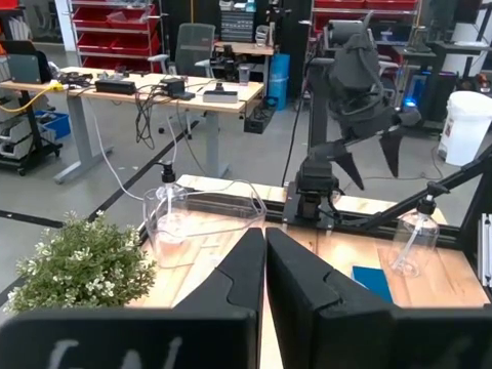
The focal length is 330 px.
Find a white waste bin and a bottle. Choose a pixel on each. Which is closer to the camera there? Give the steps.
White waste bin: pixel (473, 109), depth ≈ 286.6 cm
Bottle: pixel (418, 229), depth ≈ 66.1 cm
Depths: 66.1 < 286.6
Closer to the camera: bottle
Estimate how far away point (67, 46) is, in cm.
528.6
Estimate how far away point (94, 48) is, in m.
4.744
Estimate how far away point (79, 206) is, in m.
2.416
